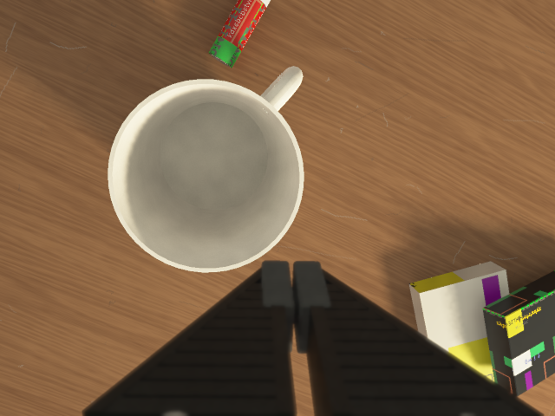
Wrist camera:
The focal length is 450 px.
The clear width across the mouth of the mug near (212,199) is 3 inches.
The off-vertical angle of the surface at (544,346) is 72 deg.
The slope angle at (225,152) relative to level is 0 deg.
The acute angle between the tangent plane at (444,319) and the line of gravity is 90 deg.
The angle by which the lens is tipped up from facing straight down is 13 deg.
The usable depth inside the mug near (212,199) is 5 inches.
